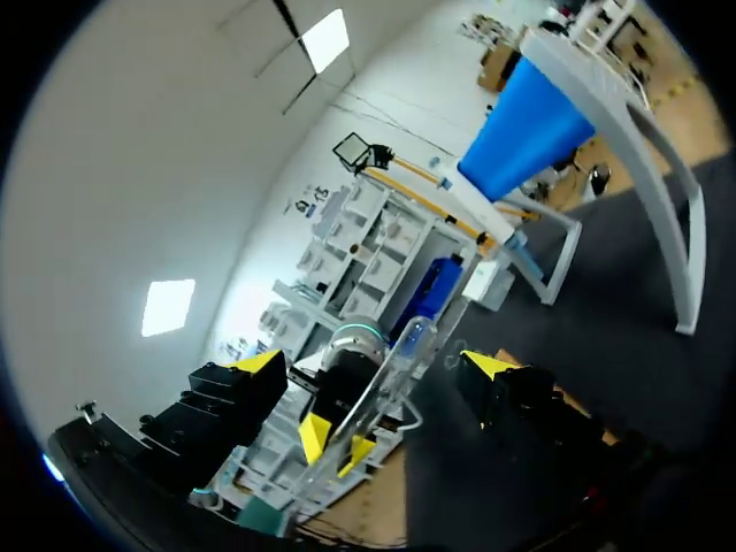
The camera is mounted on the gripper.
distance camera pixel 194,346 2423 millimetres
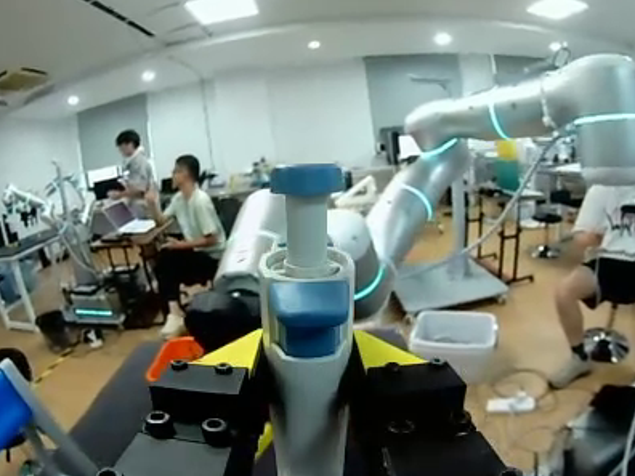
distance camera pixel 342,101 5045 millimetres
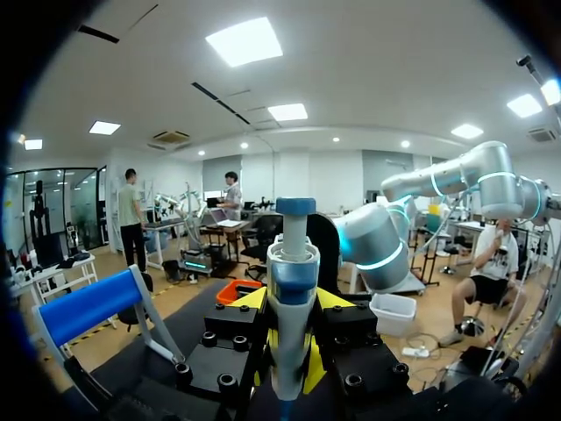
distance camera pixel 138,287 275 millimetres
